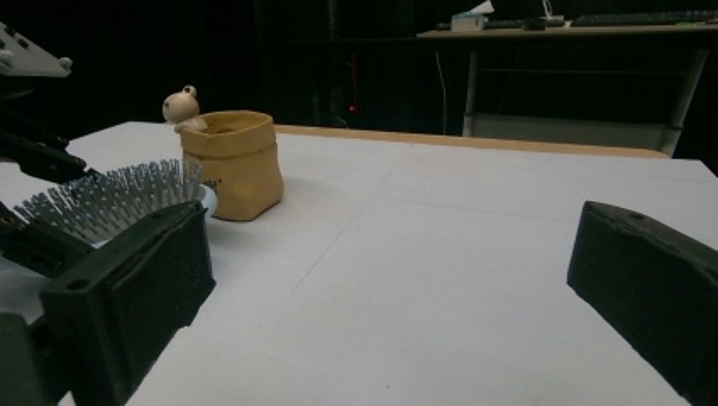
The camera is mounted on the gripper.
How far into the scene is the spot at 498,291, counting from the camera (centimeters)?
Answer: 22.3 cm.
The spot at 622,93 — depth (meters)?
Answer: 1.569 m.
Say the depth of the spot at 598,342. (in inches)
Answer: 7.3 in.
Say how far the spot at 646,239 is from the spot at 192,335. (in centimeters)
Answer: 20.9 cm.
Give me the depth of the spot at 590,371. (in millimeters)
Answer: 172 mm.
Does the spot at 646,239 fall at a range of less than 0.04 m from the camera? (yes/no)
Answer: No.
